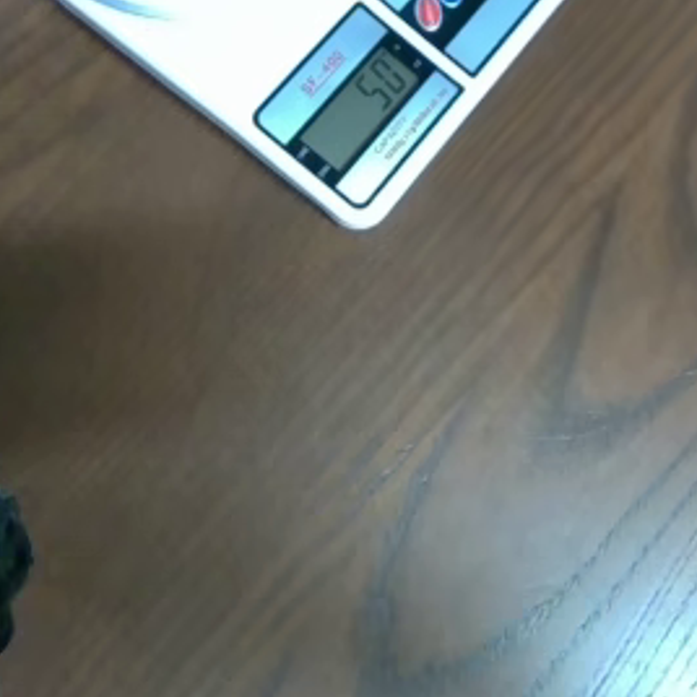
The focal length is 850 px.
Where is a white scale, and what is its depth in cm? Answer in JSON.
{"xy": [279, 35], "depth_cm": 33.0}
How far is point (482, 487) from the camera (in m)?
0.315
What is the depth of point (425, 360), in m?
0.326
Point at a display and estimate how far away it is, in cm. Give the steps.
Location: (383, 81)
Opposite edges: (320, 154), (402, 60)
Size in pixels = √((402 - 320)² + (154 - 60)²) = 125 px
Actual size ≈ 5.2 cm
Depth = focal length × actual size / size in pixels = 850 × 5.2 / 125 = 35.4 cm
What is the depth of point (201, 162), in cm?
33.6
